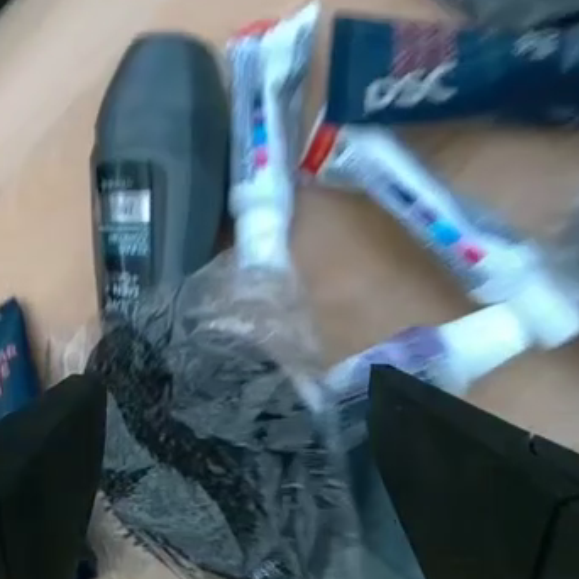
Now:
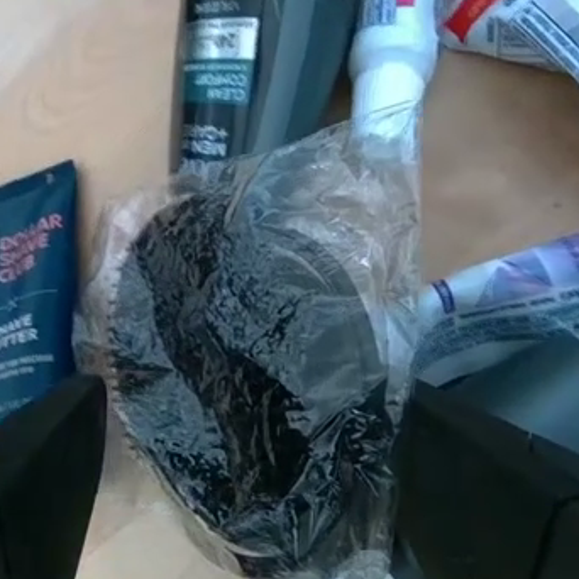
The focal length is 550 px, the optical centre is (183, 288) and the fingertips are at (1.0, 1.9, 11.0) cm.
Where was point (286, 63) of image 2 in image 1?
[175, 221]
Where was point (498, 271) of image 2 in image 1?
[357, 365]
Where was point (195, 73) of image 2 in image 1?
[108, 233]
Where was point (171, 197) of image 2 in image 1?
[106, 327]
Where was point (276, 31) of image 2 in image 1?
[164, 199]
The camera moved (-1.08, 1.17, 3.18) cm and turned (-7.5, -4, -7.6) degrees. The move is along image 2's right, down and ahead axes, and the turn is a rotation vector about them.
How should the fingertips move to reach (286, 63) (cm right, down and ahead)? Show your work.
Same point in image 1: (175, 221)
Lens distortion: small
Without the rotation = (175, 221) rotated by (7.5, 4, 7.6) degrees = (228, 148)
Disparity in y = 148 − 63 = 85 px
Pixels from centre = 148 − 288 = -140 px
Depth = (focal length × move down − pixels from centre × move ahead) ÷ disparity = (550 × 1.17 − (-140) × 3.18) ÷ 85 = (643.5 − (-445.2)) ÷ 85 = 1088.7 ÷ 85 = 12.8 cm
Right of the camera = (x − centre x) × depth ÷ focal length = (286 − 183) × 12.8 ÷ 550 = 2.4 cm
Down from the camera = (y − centre y) × depth ÷ focal length = (63 − 288) × 12.8 ÷ 550 = -5.2 cm
From the fingertips = (right, down, depth) − fingertips = (2.4, -5.2, 12.8) − (1.0, 1.9, 11.0) = (1.4, -7.1, 1.8) cm
Would the fingertips close on that exact spot? no
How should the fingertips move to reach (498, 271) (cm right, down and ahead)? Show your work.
Same point in image 1: (357, 365)
Lens distortion: small
Without the rotation = (357, 365) rotated by (7.5, 4, 7.6) degrees = (391, 319)
Disparity in x = 391 − 498 = -107 px
Pixels from centre = 391 − 183 = 208 px
Depth = (focal length × move right − pixels from centre × move ahead) ÷ disparity = (550 × (-1.08) − 208 × 3.18) ÷ (-107) = (-594 − 661.44) ÷ (-107) = -1255.44 ÷ (-107) = 11.7 cm
Right of the camera = (x − centre x) × depth ÷ focal length = (498 − 183) × 11.7 ÷ 550 = 6.7 cm
Down from the camera = (y − centre y) × depth ÷ focal length = (271 − 288) × 11.7 ÷ 550 = -0.4 cm
From the fingertips = (right, down, depth) − fingertips = (6.7, -0.4, 11.7) − (1.0, 1.9, 11.0) = (5.7, -2.3, 0.7) cm
Would the fingertips close on that exact spot? no
